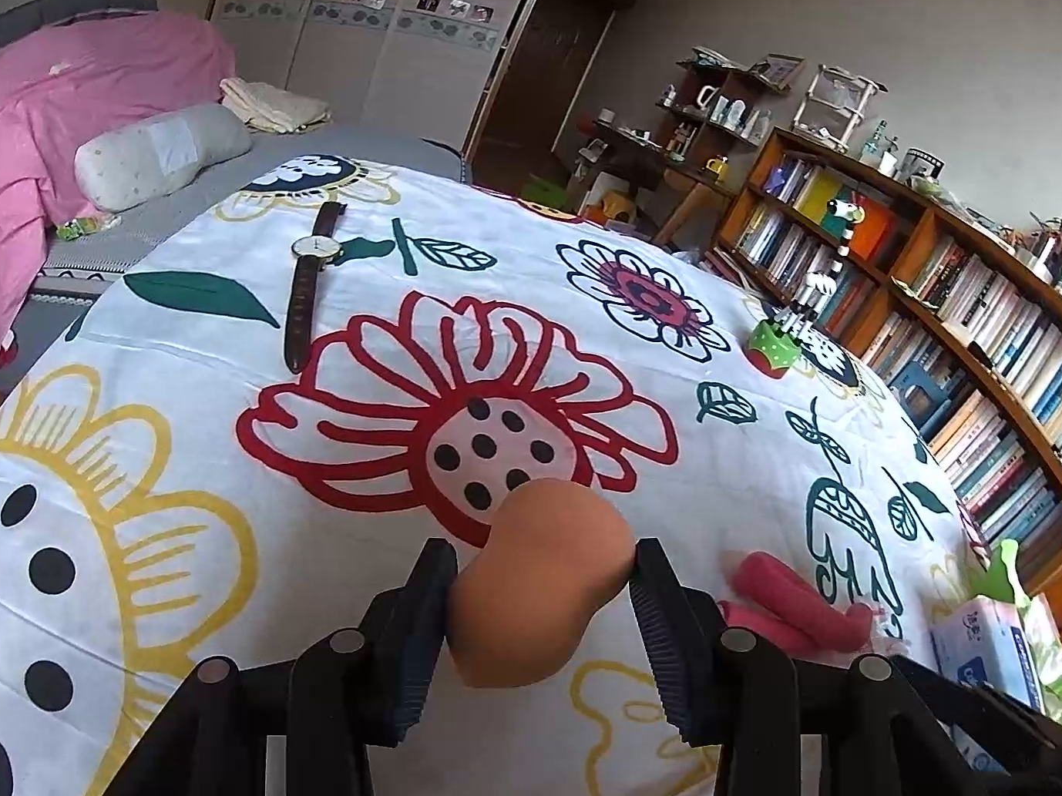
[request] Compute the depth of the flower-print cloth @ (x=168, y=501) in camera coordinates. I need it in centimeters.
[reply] Approximately 12.2 centimeters.
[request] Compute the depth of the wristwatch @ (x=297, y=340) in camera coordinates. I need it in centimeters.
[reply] Approximately 18.7 centimeters.
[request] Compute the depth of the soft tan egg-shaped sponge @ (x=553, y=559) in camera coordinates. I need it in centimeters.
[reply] Approximately 10.3 centimeters.
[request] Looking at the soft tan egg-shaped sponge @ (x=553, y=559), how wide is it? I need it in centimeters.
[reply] Approximately 3.0 centimeters.
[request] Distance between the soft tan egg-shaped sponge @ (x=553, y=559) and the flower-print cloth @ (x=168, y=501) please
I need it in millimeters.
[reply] Approximately 131 millimeters.
